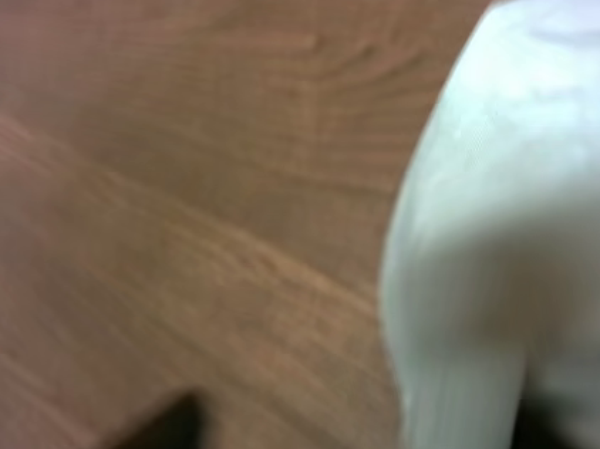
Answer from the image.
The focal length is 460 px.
What's the forward offset of the white fabric at (595, 246) from the fingertips along the tool axis? Roughly is fine. approx. 10 cm
Work out how far left or right the white fabric at (595, 246) is from the claw. Roughly is fine. right by 10 cm
